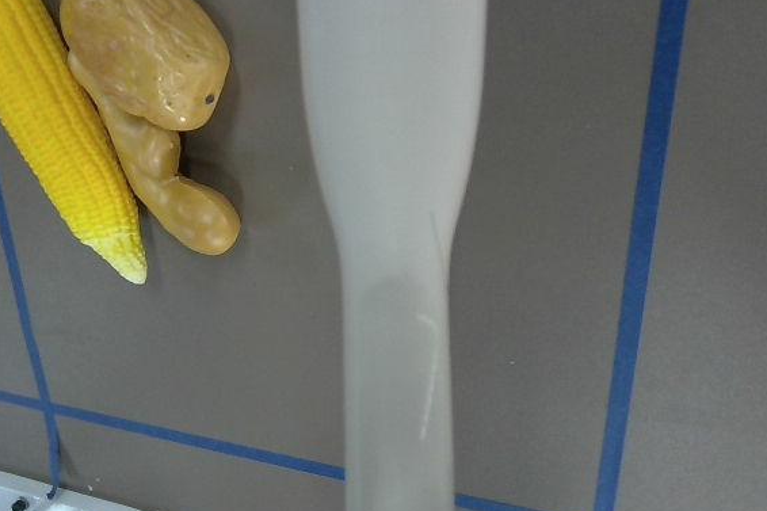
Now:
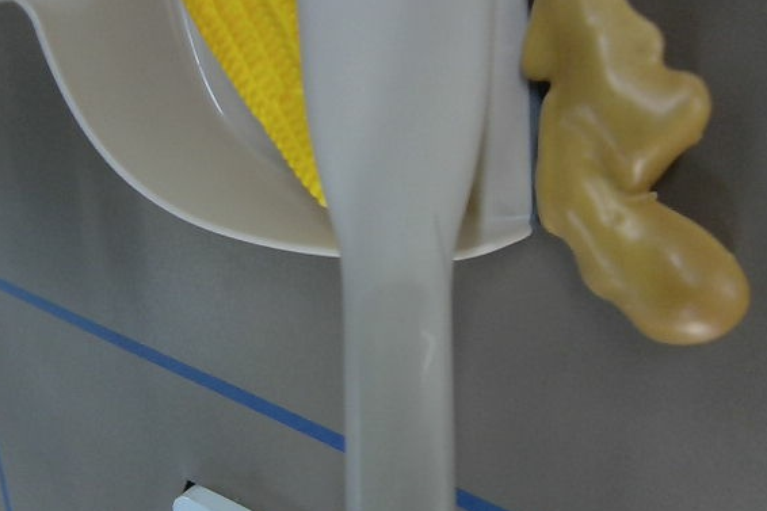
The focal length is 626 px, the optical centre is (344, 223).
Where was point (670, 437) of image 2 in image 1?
[173, 353]
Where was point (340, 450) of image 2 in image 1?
[33, 408]
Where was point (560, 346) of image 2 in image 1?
[115, 315]
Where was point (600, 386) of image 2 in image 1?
[138, 333]
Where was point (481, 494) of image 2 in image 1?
[108, 412]
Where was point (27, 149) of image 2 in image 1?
out of view
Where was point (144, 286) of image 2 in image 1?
out of view
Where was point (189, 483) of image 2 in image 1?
out of view
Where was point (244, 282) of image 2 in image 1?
out of view
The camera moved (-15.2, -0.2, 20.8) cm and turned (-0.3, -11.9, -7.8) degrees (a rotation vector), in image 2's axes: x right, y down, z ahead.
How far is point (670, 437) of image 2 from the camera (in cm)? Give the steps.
Same point in image 1: (173, 353)
Lens distortion: small
Corrected for the turn = (173, 353) rotated by (0.3, 11.9, 7.8) degrees = (292, 330)
Shift in x = 292 - 670 = -378 px
Pixels from centre = 292 - 344 = -52 px
Depth = (focal length × move right - pixels from centre × move ahead) / shift = (626 × (-15.2) - (-52) × 20.8) / (-378) = (-9515.2 - (-1081.6)) / (-378) = -8433.6 / (-378) = 22.3 cm
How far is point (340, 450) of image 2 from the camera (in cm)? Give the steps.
Same point in image 1: (33, 408)
Lens distortion: small
Corrected for the turn = (33, 408) rotated by (0.3, 11.9, 7.8) degrees = (162, 358)
Shift in x = 162 - 340 = -178 px
Pixels from centre = 162 - 344 = -182 px
Depth = (focal length × move right - pixels from centre × move ahead) / shift = (626 × (-15.2) - (-182) × 20.8) / (-178) = (-9515.2 - (-3785.6)) / (-178) = -5729.6 / (-178) = 32.2 cm
